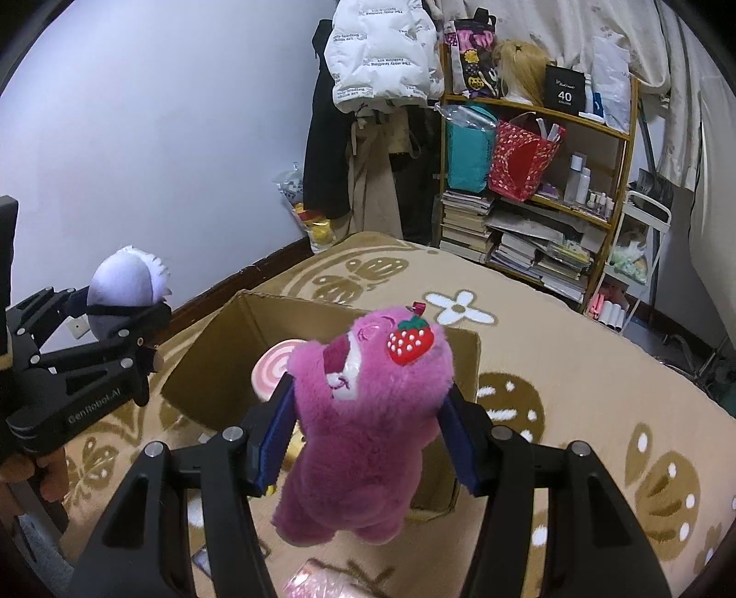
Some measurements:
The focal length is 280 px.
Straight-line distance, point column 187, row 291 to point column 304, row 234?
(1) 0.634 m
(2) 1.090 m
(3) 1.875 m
(1)
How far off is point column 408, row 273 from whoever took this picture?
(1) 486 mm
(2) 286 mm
(1)
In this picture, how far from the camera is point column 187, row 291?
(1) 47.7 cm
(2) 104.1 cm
(2)
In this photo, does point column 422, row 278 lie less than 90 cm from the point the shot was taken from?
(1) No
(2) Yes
(2)
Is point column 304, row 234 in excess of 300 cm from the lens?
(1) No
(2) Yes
(1)
